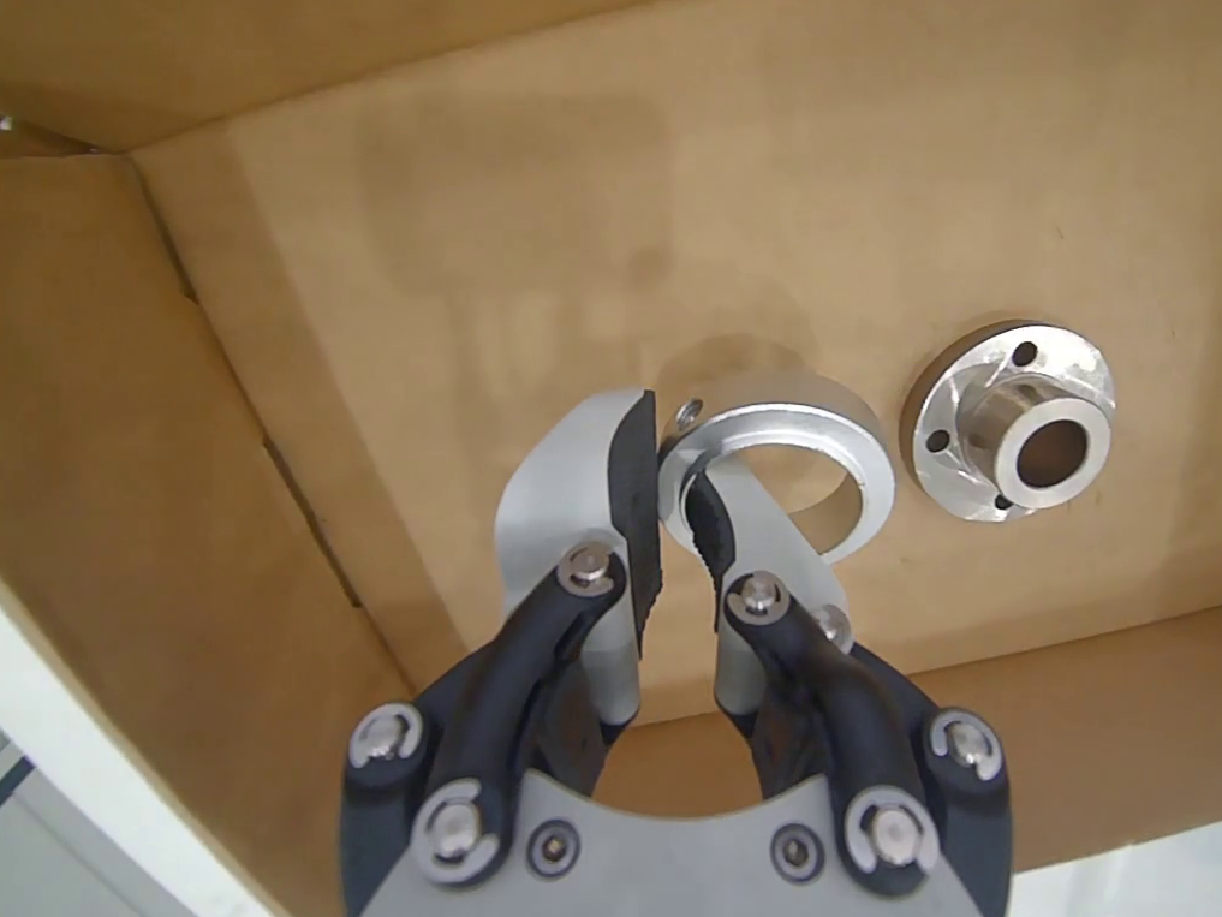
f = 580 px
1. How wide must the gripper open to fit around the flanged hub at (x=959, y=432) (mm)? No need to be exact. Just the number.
56
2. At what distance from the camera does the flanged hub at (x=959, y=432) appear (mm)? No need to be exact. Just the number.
148
